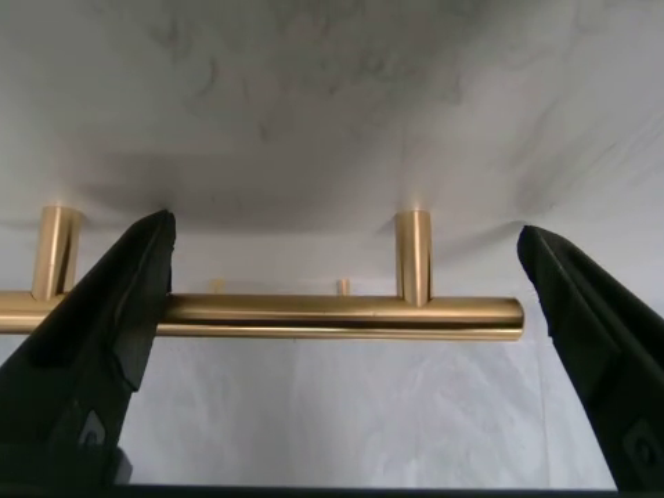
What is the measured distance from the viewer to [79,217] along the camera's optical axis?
0.132 m

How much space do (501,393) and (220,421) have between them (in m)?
0.318

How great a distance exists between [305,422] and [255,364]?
0.085 metres

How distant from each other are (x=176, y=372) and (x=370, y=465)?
237 mm

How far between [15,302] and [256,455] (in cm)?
42.8

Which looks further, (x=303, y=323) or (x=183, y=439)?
(x=183, y=439)

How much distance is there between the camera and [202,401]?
19.63 inches

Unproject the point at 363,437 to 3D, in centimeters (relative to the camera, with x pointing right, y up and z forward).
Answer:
(3.4, -20.8, 50.0)

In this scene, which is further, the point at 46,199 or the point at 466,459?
the point at 466,459

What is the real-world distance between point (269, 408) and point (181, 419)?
0.316ft

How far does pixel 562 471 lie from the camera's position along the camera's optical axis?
504 millimetres

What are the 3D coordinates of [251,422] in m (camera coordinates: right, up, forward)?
(-0.090, -0.192, 0.498)

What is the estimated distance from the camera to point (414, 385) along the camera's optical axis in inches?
20.35

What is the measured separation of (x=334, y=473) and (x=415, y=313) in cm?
43.4

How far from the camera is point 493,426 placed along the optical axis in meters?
0.512

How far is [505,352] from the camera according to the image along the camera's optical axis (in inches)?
21.07

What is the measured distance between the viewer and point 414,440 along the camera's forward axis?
502 millimetres

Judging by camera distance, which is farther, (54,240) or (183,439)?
(183,439)

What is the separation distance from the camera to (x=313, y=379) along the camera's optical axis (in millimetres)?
514

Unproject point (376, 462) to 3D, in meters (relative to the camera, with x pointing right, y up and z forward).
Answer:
(0.049, -0.232, 0.494)

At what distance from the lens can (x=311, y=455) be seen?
0.493 m
